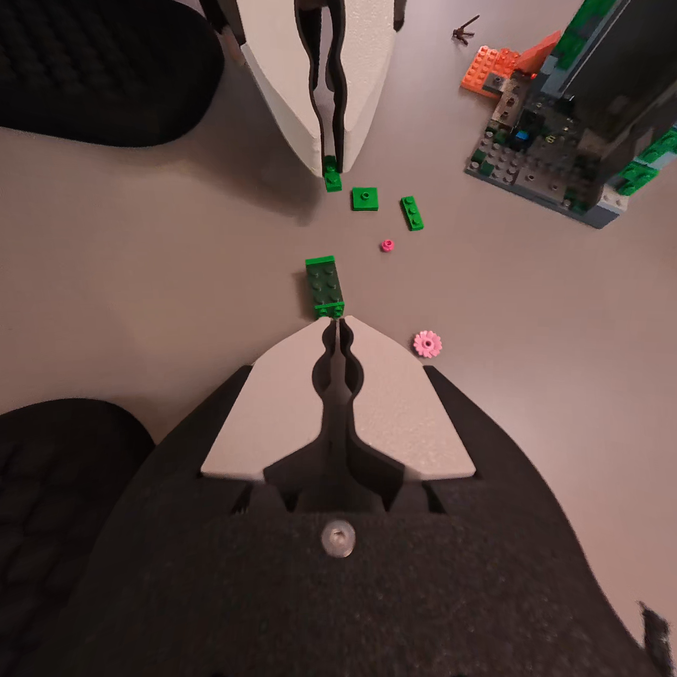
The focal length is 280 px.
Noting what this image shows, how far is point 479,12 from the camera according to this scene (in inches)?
9.90

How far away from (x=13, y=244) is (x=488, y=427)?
10.01 inches

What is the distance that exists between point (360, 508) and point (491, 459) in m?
0.087

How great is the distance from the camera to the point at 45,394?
14.0 centimetres

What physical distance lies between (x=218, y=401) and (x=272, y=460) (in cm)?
2.7

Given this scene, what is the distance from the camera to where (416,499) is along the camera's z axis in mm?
58

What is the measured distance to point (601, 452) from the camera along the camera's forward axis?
14.6 cm

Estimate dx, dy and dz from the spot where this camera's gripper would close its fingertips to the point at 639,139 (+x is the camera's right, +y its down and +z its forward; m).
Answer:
(0.176, -0.108, 0.022)

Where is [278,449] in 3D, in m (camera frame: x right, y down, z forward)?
(-0.014, 0.027, 0.069)

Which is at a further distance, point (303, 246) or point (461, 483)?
point (303, 246)

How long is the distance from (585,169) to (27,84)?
36.3 centimetres

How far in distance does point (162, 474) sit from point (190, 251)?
0.464 feet

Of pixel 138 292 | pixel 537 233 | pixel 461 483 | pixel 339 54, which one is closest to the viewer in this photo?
pixel 461 483

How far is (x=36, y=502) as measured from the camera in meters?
0.111

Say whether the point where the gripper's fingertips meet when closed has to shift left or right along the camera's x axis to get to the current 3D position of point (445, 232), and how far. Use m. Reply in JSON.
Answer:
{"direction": "right", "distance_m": 0.068}

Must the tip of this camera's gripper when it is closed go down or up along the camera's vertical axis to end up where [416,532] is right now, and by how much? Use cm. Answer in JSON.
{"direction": "down", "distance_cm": 4.3}

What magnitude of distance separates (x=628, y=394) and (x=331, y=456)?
165mm

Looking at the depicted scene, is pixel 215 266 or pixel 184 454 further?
pixel 215 266

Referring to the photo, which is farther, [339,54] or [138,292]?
[138,292]

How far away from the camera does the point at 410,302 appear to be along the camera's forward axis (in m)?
0.166

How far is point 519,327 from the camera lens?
0.539ft

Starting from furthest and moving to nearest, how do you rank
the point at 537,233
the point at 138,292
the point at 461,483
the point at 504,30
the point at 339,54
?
the point at 504,30
the point at 537,233
the point at 138,292
the point at 339,54
the point at 461,483

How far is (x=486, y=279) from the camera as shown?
173mm

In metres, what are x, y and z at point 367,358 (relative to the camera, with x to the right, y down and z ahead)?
(0.010, 0.007, 0.099)

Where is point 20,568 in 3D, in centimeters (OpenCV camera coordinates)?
(-11.7, 8.5, 10.4)

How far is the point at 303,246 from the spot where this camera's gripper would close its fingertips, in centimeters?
5.9

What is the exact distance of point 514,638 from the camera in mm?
39
